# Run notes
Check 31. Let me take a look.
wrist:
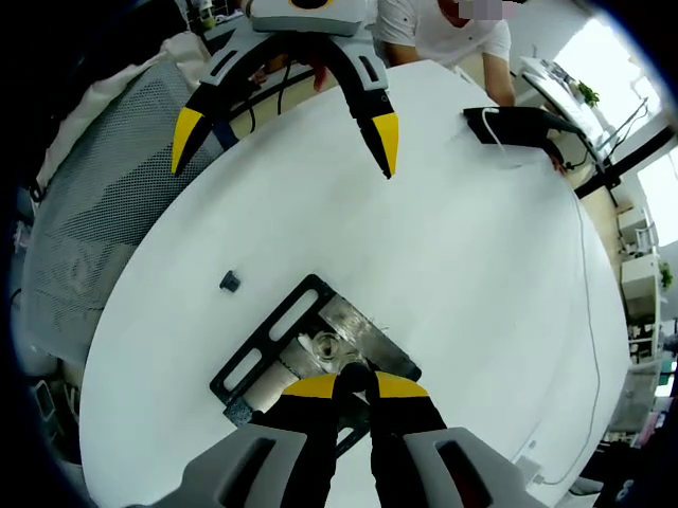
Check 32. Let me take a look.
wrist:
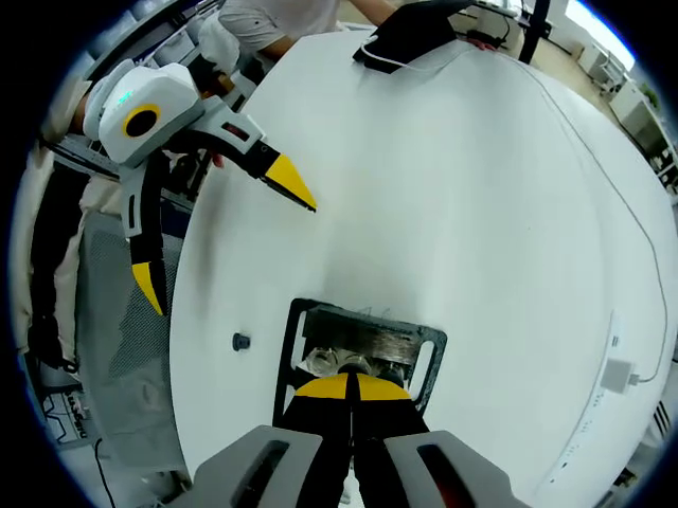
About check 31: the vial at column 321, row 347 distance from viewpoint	13.9 cm
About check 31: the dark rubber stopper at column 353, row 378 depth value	11.5 cm
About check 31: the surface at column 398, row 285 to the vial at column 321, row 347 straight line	9.6 cm
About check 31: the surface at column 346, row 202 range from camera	21.3 cm
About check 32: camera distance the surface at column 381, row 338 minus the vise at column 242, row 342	-5.4 cm
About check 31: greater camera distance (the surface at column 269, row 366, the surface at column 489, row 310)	the surface at column 489, row 310
